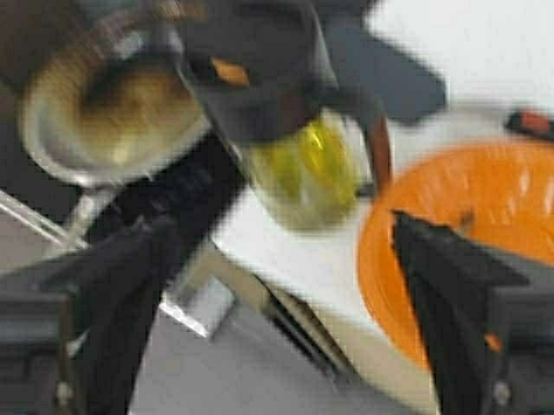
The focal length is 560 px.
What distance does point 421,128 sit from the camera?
0.421m

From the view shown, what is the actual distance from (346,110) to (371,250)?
11.4 centimetres

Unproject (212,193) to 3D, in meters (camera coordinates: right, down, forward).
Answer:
(-0.069, 0.000, 0.426)

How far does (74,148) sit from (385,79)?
265mm

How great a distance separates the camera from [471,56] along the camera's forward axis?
1.446ft

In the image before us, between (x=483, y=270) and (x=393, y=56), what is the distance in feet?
1.257

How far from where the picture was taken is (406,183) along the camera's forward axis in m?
0.379

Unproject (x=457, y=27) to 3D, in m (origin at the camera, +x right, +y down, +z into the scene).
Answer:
(0.127, -0.137, 0.458)

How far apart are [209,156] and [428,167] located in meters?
0.171

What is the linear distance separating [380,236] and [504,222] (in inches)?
3.39

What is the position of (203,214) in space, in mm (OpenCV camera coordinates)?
(-75, 17, 420)

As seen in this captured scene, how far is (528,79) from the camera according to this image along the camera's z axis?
421mm

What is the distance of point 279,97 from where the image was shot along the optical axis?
278 mm

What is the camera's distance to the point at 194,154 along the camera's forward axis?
44.4 centimetres

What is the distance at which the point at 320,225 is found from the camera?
38.3 centimetres

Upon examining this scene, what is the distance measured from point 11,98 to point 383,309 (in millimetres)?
409

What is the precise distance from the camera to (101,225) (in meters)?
0.435

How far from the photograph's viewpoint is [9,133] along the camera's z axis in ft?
1.661
